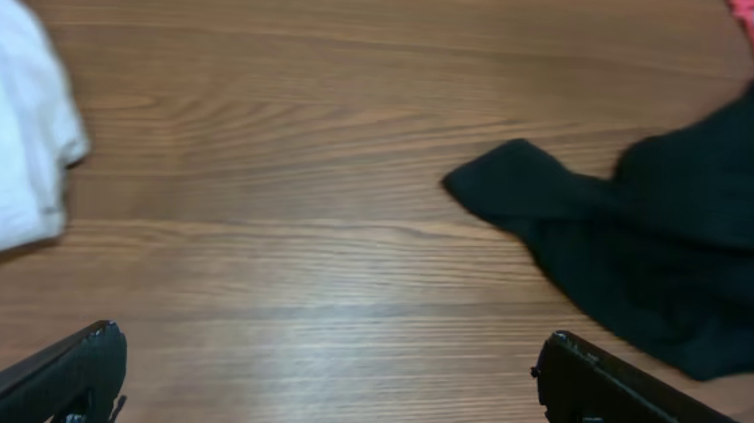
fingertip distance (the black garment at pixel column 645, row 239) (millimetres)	423
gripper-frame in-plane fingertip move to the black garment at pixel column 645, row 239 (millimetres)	right 289, down 146
